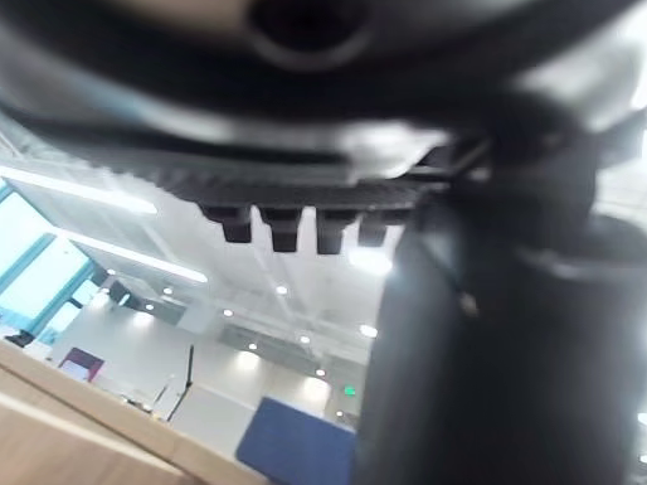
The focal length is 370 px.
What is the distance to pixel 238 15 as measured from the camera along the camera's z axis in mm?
40

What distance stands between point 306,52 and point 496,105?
2.2 cm

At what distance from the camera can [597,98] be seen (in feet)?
0.144

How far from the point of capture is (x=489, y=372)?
0.144ft

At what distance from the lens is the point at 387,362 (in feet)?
0.185

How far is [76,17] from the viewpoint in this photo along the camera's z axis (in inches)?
1.53

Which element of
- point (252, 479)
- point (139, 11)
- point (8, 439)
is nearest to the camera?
point (139, 11)

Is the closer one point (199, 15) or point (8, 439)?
point (199, 15)

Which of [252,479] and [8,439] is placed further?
[252,479]

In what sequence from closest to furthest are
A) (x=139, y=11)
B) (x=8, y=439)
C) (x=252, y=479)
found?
1. (x=139, y=11)
2. (x=8, y=439)
3. (x=252, y=479)

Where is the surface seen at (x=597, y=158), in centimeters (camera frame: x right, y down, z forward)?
(3.3, -1.0, 4.7)

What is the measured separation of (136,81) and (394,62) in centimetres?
2.8

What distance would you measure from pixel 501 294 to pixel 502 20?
3.0 centimetres

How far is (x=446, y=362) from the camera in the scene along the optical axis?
4.7cm

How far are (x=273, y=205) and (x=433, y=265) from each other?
0.084ft

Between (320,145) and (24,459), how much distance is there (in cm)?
18.2

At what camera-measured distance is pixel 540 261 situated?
4.4cm

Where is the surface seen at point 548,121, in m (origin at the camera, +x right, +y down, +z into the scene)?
(0.026, -0.014, 0.046)

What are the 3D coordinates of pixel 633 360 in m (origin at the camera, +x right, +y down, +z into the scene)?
(0.034, 0.013, 0.042)

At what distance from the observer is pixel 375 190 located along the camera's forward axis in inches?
2.41

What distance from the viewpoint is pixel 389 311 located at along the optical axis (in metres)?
0.057

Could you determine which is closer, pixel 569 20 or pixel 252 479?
pixel 569 20
